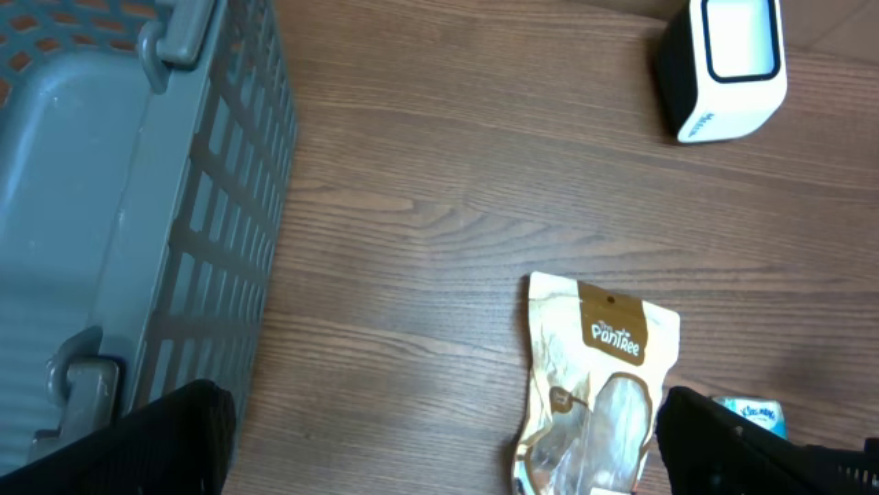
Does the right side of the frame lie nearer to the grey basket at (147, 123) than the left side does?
No
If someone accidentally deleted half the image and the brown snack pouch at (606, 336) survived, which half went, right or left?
Left
